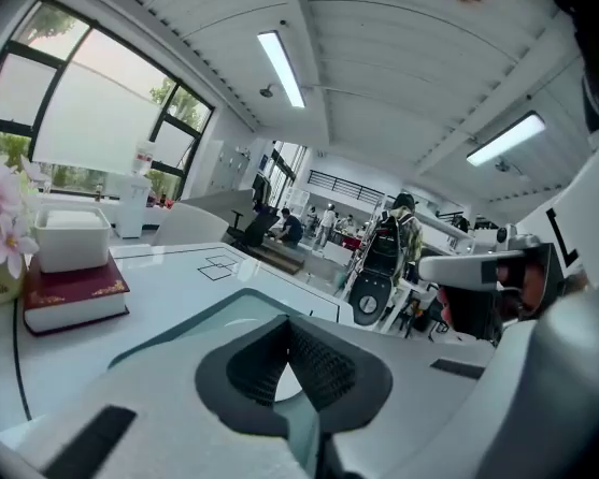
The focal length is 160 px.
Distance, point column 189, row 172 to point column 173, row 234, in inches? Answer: 105.2 in.
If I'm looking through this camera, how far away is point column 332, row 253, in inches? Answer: 155.6 in.
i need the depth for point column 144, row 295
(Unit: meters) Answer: 0.215 m.
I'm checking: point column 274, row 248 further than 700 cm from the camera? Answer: No.
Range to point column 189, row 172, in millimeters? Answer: 2634 mm.
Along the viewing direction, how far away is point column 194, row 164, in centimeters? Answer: 260.3 cm.
